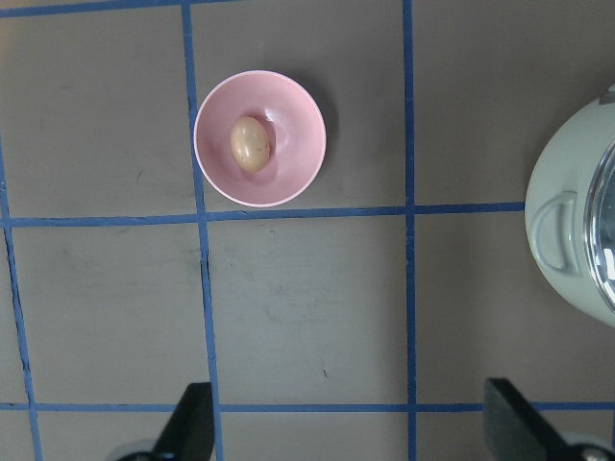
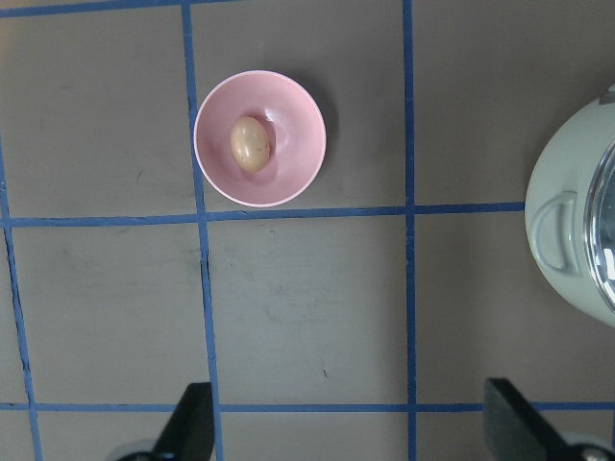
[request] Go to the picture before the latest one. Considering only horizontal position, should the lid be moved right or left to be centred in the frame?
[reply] left
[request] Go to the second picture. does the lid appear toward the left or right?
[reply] right
